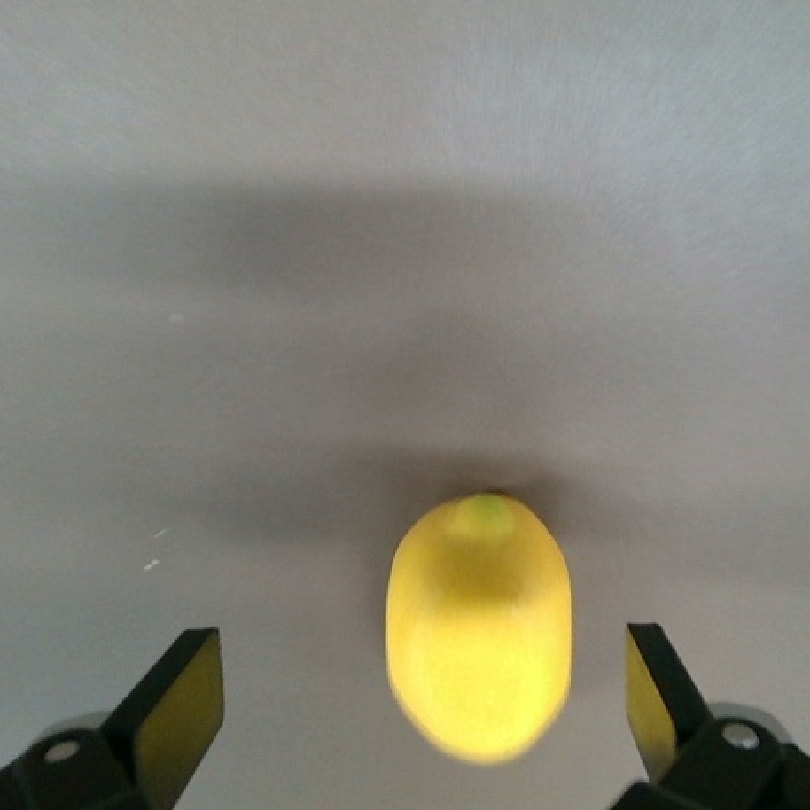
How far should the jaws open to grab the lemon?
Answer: 0.055 m
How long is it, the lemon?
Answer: 0.080 m
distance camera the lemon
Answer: 0.189 m
